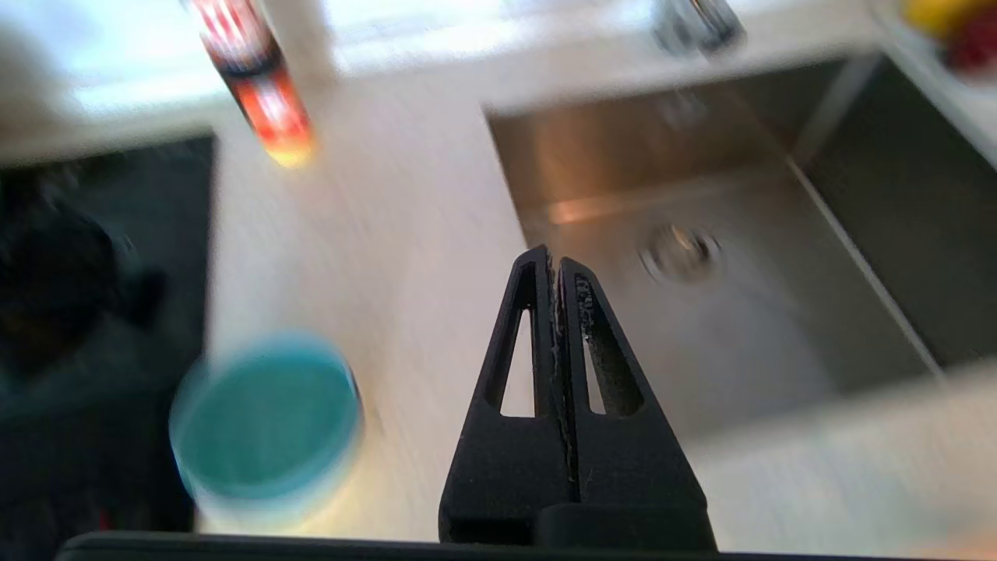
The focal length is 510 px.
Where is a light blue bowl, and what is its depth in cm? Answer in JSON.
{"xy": [265, 415], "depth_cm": 36.6}
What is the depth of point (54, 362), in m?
0.415
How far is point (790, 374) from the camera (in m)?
0.617
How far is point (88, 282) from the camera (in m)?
0.453
